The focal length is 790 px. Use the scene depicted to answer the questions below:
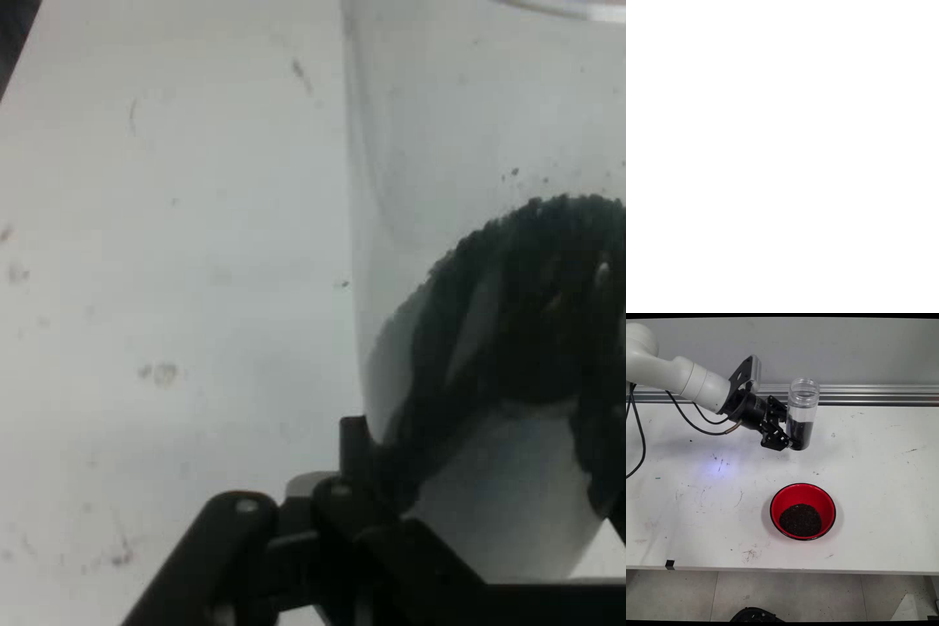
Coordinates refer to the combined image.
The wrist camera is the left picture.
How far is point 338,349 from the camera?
40.2 cm

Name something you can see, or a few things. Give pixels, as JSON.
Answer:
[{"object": "jar", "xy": [548, 261]}, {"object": "dark filling", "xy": [548, 327]}]

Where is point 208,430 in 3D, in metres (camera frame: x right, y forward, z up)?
(-0.051, 0.385, -0.057)

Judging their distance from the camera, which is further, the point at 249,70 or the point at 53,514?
the point at 249,70

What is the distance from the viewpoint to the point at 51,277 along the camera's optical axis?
1.543ft

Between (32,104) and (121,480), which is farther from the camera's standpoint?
(32,104)

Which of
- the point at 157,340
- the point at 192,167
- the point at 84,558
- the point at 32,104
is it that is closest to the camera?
the point at 84,558

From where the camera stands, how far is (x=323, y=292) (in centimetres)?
42.7

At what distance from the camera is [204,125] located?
53.7 centimetres

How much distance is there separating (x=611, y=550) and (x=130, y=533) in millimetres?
206

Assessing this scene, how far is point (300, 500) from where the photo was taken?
14.2 centimetres

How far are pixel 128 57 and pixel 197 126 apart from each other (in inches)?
4.46

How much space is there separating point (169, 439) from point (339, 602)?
0.269 meters

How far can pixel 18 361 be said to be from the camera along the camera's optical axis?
434 millimetres

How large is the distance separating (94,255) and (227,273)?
0.281 feet

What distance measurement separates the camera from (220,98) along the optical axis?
55.2cm

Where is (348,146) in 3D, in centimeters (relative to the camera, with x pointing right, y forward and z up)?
(2.2, 48.3, 10.2)

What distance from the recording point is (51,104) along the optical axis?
581 mm
